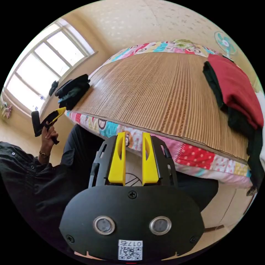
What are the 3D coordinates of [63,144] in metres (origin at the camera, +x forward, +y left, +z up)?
(1.133, 1.325, -0.160)

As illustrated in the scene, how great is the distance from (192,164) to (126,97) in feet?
1.028

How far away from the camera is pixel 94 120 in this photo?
1.068 feet

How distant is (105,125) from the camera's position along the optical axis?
28.4 centimetres

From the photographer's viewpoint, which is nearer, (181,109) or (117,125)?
(181,109)

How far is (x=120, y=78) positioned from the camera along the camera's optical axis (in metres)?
0.381

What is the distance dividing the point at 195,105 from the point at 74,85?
75.4 cm

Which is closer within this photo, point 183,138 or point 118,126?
point 183,138

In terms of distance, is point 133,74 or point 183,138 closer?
point 183,138

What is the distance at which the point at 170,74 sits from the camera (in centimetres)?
25.6

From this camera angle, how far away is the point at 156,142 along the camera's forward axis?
0.097 metres

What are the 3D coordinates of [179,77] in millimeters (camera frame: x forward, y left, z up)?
(231, -196, 242)

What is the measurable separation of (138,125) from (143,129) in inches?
0.78

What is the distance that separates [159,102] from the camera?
223mm

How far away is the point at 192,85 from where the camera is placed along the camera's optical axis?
0.200m

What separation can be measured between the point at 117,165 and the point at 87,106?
45.2 centimetres

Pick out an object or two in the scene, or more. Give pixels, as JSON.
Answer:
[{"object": "red long sleeve", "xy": [237, 85]}, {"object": "window", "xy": [46, 63]}]

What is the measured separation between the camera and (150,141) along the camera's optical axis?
99 mm
